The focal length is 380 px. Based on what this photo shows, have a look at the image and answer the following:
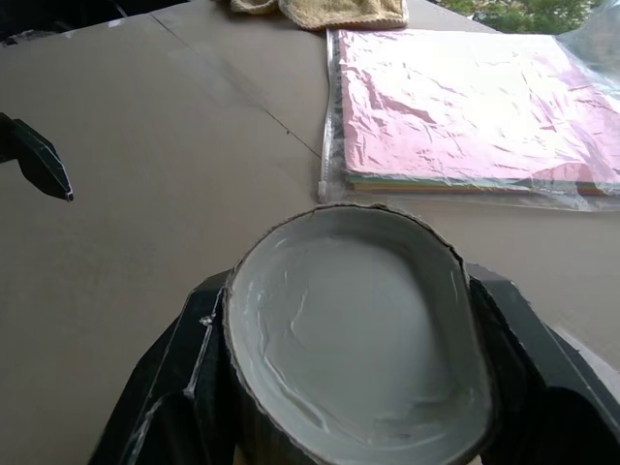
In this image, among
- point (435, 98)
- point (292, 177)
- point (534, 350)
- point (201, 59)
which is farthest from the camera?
point (201, 59)

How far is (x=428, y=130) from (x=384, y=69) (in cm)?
12.0

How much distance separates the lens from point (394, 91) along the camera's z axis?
415mm

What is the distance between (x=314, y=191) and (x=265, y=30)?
33.1cm

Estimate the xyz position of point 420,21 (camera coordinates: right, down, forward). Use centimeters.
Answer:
(16.6, -30.6, 54.7)

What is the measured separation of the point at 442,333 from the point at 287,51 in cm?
50.5

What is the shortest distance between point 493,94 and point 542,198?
0.520 feet

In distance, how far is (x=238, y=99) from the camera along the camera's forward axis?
0.43 metres

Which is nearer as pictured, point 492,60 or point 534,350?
point 534,350

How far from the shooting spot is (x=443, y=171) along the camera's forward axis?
33.4 cm

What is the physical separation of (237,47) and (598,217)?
17.81 inches

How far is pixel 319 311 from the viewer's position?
75 millimetres

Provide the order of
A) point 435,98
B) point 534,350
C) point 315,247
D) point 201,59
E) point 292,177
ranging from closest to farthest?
point 534,350 < point 315,247 < point 292,177 < point 435,98 < point 201,59

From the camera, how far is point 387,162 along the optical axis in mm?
337

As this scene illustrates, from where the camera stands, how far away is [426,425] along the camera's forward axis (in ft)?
0.20

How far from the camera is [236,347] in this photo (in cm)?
6.7

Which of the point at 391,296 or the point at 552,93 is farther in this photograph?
the point at 552,93

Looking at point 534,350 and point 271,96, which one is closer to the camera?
point 534,350

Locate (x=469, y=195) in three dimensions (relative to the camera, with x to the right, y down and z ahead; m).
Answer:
(0.141, -0.033, 0.329)

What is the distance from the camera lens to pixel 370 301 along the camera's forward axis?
0.251ft

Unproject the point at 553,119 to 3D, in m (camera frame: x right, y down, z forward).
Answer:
(0.256, -0.118, 0.392)

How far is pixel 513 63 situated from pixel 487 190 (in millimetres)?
245

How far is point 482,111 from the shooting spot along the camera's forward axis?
0.40 m
